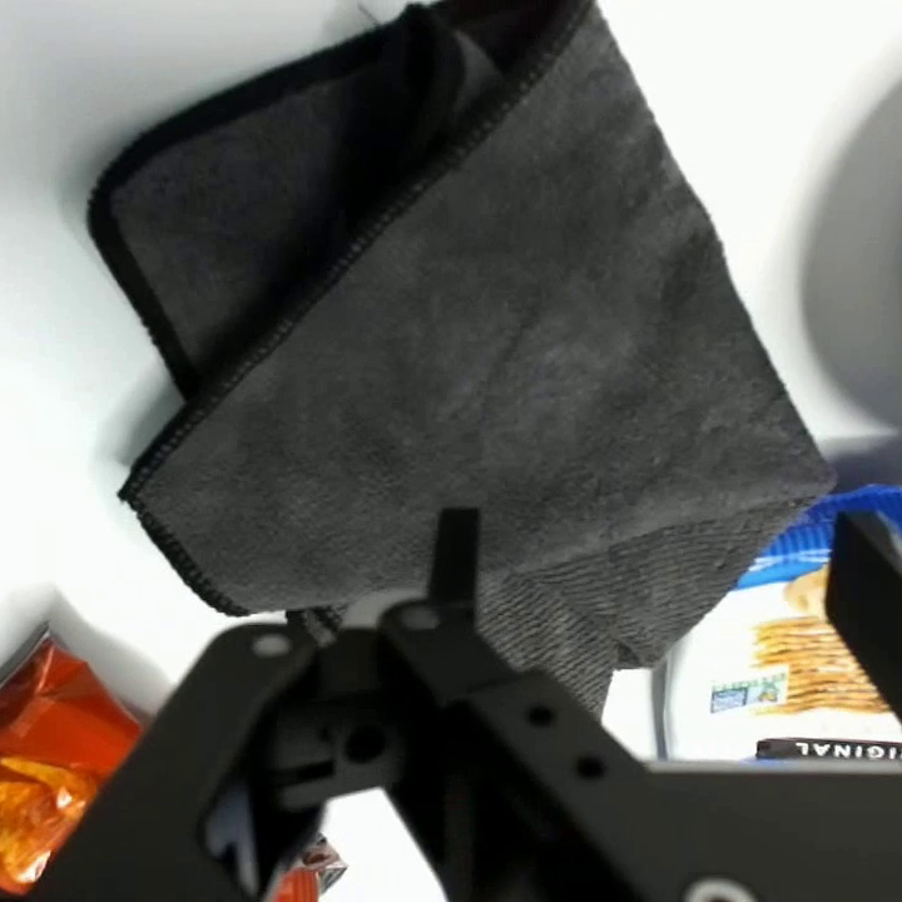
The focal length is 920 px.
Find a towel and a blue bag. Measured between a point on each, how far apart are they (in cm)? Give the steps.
Towel: at (477, 363), depth ≈ 22.9 cm
Blue bag: at (791, 645), depth ≈ 27.5 cm
Gap in the image plane ≈ 12.3 cm
Depth gap = 27.5 - 22.9 = 4.6 cm
Straight-line distance = √(gap in the image plane² + depth gap²) = √(12.3² + 4.6²) = 13.1 cm
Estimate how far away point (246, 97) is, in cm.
21.1
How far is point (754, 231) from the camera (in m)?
0.241
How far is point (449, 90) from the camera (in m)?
0.200
